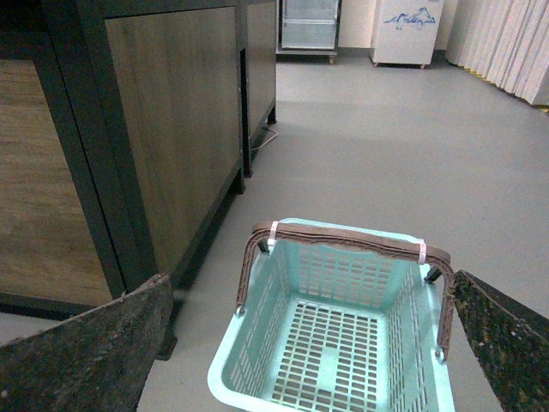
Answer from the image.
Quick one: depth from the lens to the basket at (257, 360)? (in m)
roughly 0.548 m
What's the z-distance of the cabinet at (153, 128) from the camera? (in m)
roughly 0.550 m
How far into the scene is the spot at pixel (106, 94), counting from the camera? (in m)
roughly 0.425 m
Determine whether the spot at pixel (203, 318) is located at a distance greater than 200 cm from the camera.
no
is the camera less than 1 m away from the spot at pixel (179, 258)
yes
